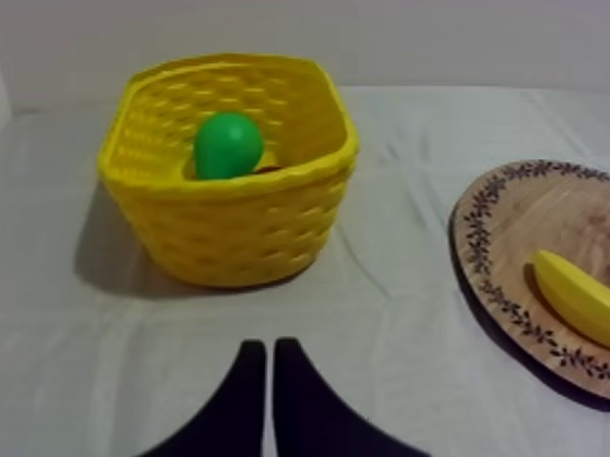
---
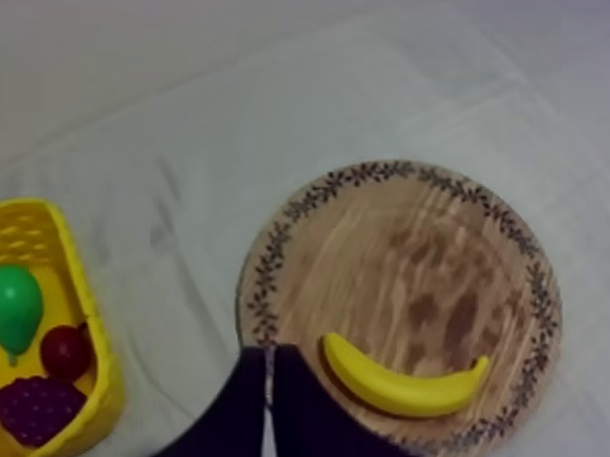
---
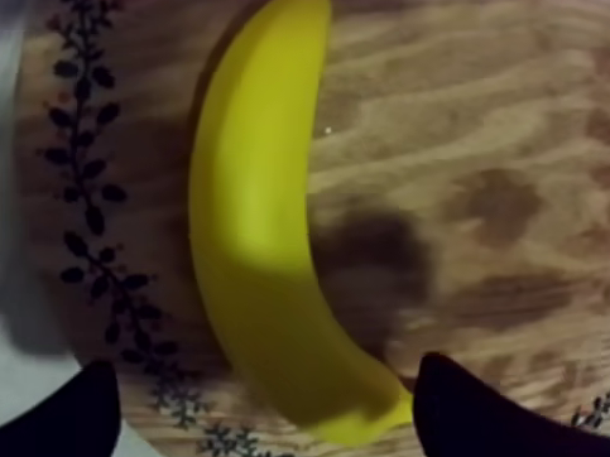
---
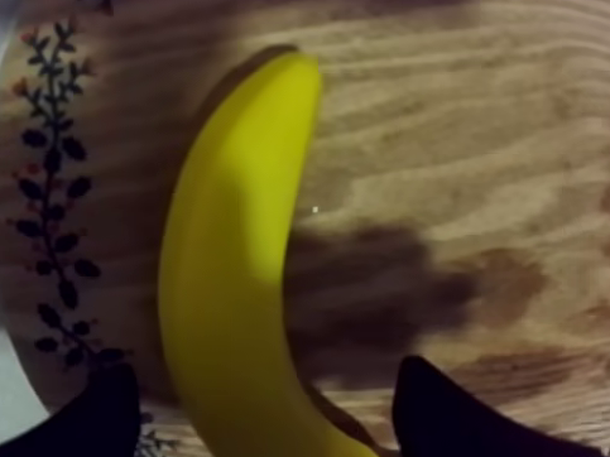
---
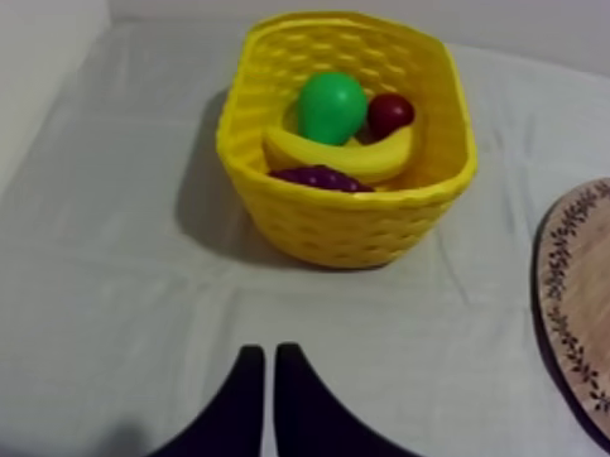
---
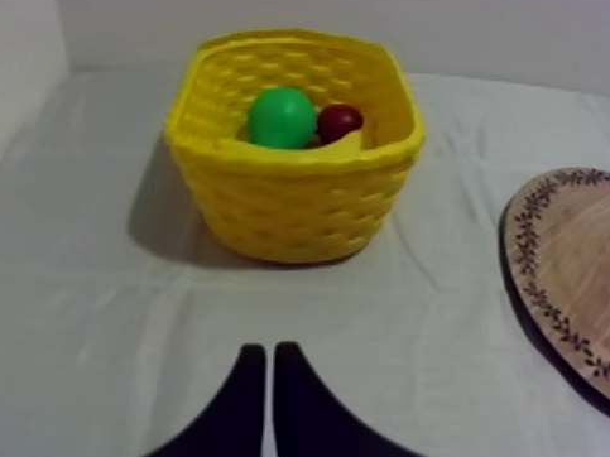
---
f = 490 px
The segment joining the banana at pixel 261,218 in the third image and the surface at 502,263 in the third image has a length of 9.8 centimetres.
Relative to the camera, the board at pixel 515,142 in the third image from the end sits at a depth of 14.5 centimetres.
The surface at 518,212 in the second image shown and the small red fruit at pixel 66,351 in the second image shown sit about 46.8 centimetres from each other.
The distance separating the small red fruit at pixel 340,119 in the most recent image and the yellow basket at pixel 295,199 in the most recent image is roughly 17.5 centimetres.
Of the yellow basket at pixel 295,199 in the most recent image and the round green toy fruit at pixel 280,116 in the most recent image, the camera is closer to the yellow basket.
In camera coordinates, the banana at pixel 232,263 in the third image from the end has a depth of 11.7 centimetres.
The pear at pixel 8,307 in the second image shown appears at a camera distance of 39.5 centimetres.
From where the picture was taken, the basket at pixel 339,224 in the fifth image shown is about 34.0 centimetres away.
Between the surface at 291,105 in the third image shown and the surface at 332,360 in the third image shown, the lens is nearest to the surface at 291,105 in the third image shown.
